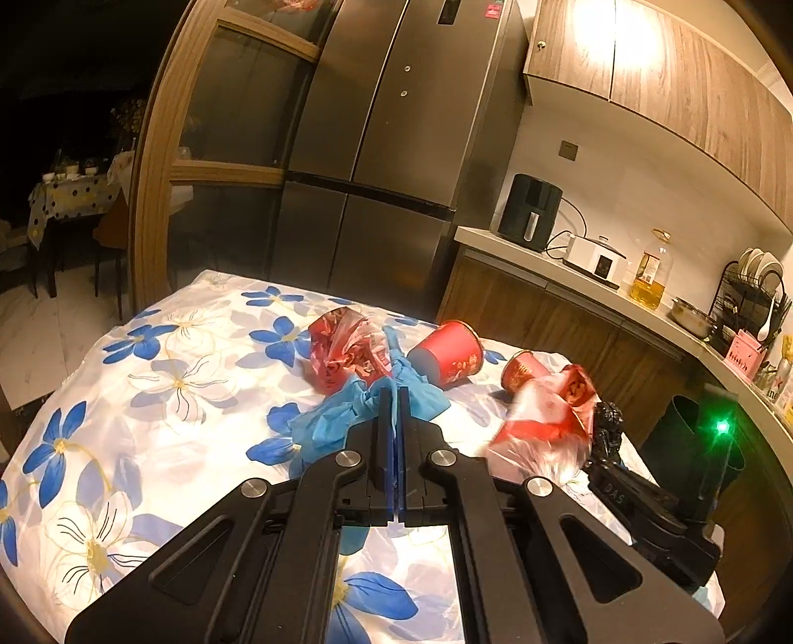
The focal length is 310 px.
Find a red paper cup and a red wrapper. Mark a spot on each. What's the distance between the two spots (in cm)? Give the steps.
Red paper cup: at (450, 354), depth ≈ 34.4 cm
Red wrapper: at (348, 345), depth ≈ 28.0 cm
Difference in the image plane ≈ 10.7 cm
Depth difference = 34.4 − 28.0 = 6.4 cm
Total distance = √(difference in the image plane² + depth difference²) = √(10.7² + 6.4²) = 12.5 cm
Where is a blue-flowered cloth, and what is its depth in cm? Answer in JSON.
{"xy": [180, 405], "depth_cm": 20.5}
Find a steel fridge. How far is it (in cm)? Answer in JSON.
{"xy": [406, 133], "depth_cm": 81.4}
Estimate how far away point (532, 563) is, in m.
0.049
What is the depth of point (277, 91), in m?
0.925
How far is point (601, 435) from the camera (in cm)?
27.7
